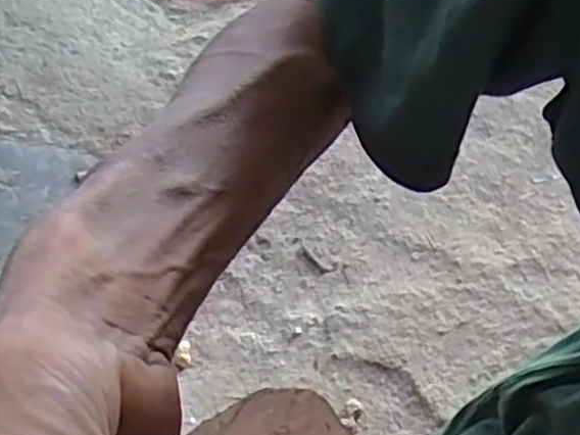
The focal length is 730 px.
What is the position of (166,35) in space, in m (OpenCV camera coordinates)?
(-0.177, -0.262, 1.057)

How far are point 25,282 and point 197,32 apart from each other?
3.012ft

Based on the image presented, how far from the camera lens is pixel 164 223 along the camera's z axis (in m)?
0.235

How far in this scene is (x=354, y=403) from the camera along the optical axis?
69.5cm

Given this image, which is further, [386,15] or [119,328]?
[386,15]

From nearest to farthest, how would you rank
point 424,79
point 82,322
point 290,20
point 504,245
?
point 82,322, point 424,79, point 290,20, point 504,245

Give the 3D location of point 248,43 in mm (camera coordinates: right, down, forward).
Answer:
(-17, -73, 306)

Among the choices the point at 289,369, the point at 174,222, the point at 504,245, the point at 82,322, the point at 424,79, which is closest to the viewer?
the point at 82,322

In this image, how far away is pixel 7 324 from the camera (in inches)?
6.79

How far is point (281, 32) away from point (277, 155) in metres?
0.054

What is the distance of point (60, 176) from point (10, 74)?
0.675 feet

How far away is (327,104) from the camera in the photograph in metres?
0.330

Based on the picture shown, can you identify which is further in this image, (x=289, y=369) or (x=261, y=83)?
(x=289, y=369)

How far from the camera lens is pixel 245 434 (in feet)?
0.581

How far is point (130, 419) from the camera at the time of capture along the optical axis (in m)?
0.189

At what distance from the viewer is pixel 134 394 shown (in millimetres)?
191

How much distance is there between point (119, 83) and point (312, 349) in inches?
17.65

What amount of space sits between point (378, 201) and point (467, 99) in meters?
0.559

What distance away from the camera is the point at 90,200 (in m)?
0.218

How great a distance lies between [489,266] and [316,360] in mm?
220

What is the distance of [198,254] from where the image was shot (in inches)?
9.59

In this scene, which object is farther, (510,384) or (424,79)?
(510,384)

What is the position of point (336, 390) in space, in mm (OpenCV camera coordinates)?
(44, 165, 701)
